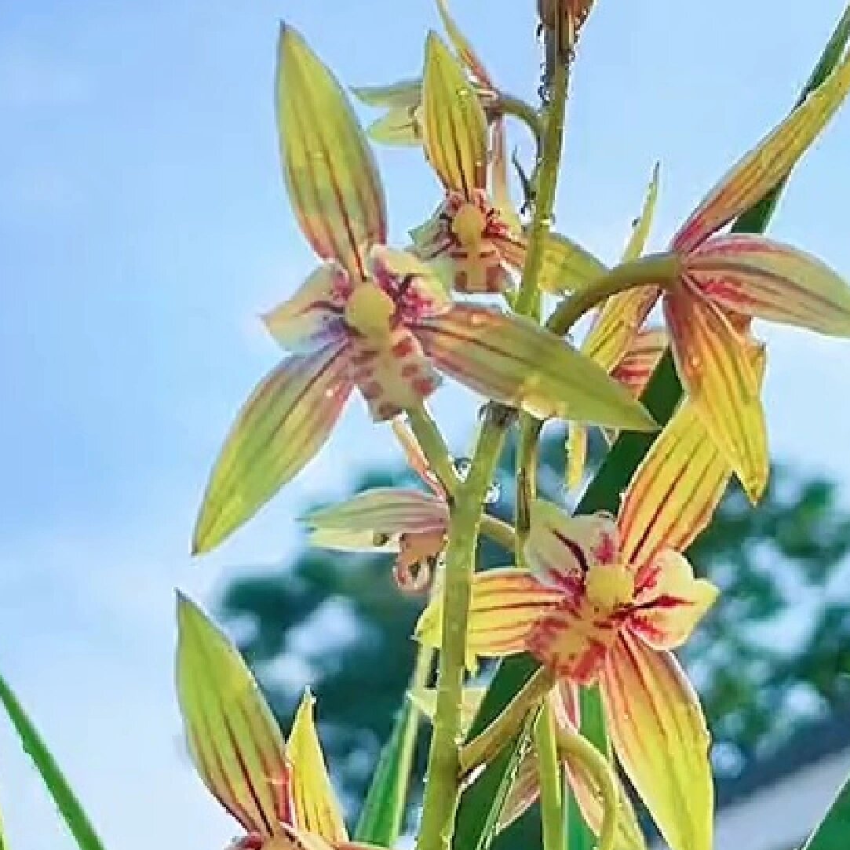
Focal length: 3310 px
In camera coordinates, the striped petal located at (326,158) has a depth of 35cm.
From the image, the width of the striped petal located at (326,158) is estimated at 1cm.
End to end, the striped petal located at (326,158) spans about 3cm.
